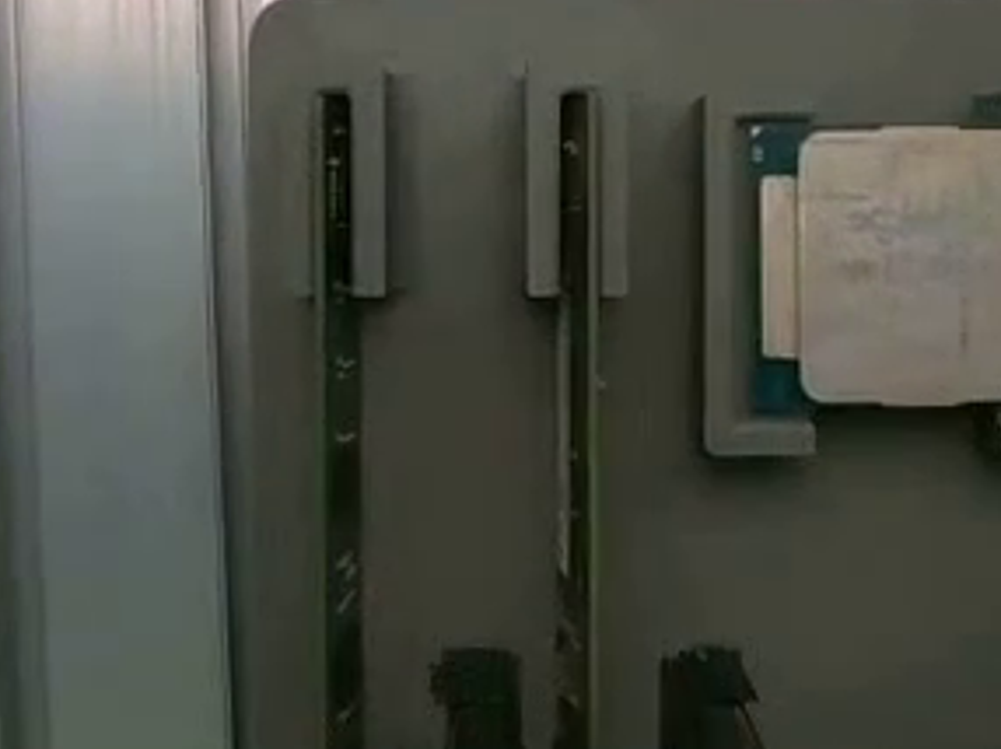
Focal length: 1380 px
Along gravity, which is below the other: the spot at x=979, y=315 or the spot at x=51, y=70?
the spot at x=51, y=70

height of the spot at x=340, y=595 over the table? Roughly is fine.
2 cm

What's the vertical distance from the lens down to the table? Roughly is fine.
23 cm

